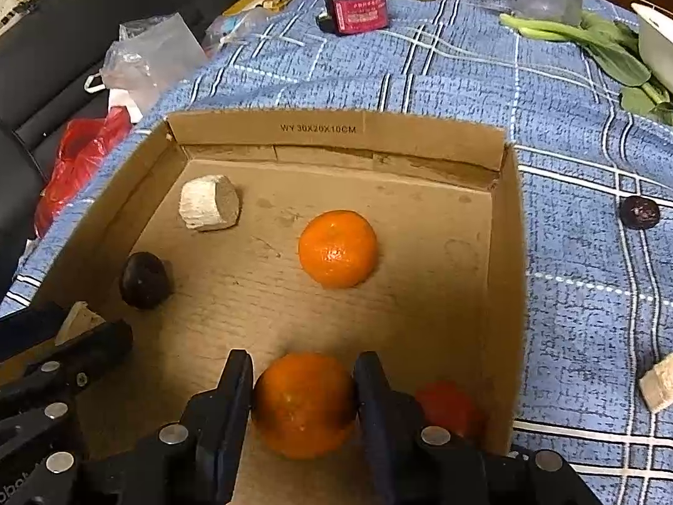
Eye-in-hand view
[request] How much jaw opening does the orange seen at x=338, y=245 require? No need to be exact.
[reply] To fit around the orange seen at x=338, y=245, the fingers should spread 33mm.
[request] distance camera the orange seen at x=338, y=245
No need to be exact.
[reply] The orange seen at x=338, y=245 sits 153mm from the camera.
